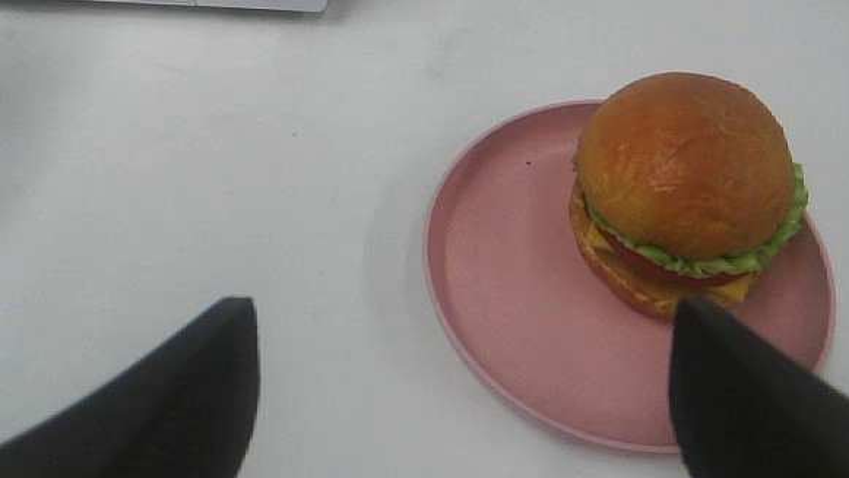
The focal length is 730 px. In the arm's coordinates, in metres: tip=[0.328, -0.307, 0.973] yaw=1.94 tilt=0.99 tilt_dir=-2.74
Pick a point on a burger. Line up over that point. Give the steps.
Burger: at (686, 187)
Going straight down, the gripper lands: below the image
Error right in the image: about 0.091 m
Error up in the image: about 0.128 m
Image right, in the arm's axes = (cos(yaw), sin(yaw)) = (cos(1.94), sin(1.94)) = (-0.361, 0.933)
Image up, in the arm's axes = (-sin(yaw), cos(yaw)) = (-0.933, -0.361)
Move = error right * image right + error up * image up = 0.091 * (-0.361, 0.933) + 0.128 * (-0.933, -0.361) = (-0.152, 0.039) m
Goal = tip + move = (0.328, -0.307) + (-0.152, 0.039) = (0.176, -0.268) m
Length of the move = sqrt((-0.152)^2 + 0.039^2) = 0.157 m
Lined up before moving (within 0.02 m)? 0.157 >= 0.02, so no
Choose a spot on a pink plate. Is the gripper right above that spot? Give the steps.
Pink plate: at (512, 290)
Going straight down, the gripper lands: below the image
Error right in the image: about 0.019 m
Error up in the image: about 0.126 m
Image right, in the arm's axes = (cos(yaw), sin(yaw)) = (cos(1.94), sin(1.94)) = (-0.361, 0.933)
Image up, in the arm's axes = (-sin(yaw), cos(yaw)) = (-0.933, -0.361)
Move = error right * image right + error up * image up = 0.019 * (-0.361, 0.933) + 0.126 * (-0.933, -0.361) = (-0.124, -0.028) m
Goal = tip + move = (0.328, -0.307) + (-0.124, -0.028) = (0.204, -0.335) m
Length of the move = sqrt((-0.124)^2 + (-0.028)^2) = 0.127 m
Lined up (within 0.02 m)? 0.127 >= 0.02, so no
